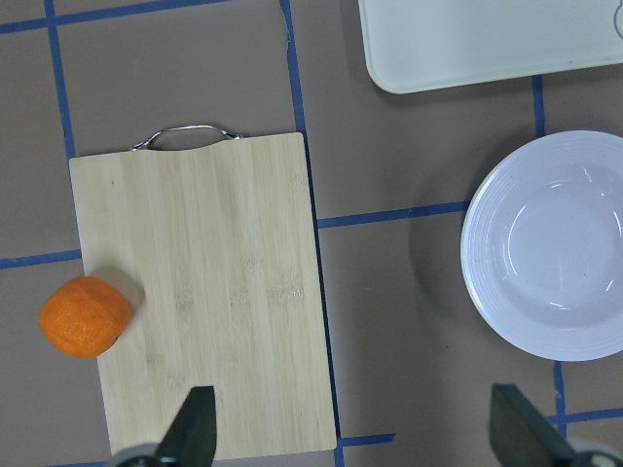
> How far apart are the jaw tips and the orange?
about 339 millimetres
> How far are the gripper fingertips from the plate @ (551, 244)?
about 378 millimetres
